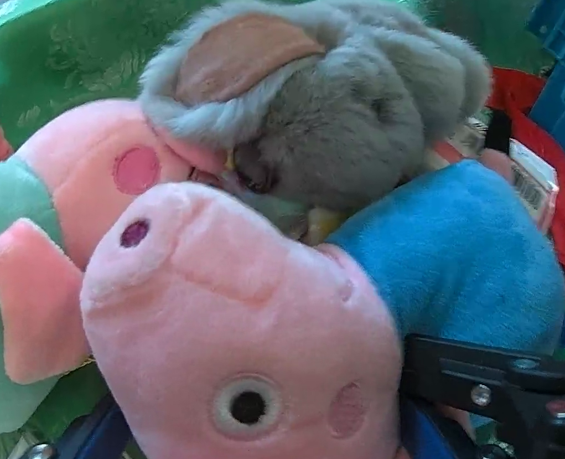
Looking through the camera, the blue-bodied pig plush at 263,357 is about 7 centimetres away.
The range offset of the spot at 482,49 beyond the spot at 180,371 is 31 centimetres.
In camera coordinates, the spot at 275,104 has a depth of 10 centimetres.
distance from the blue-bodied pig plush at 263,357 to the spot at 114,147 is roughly 8 centimetres
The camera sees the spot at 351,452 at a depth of 8 centimetres.
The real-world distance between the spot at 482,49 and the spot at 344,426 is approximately 52 centimetres.
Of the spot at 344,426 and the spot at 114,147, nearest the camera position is the spot at 344,426.
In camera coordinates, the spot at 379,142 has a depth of 11 centimetres.
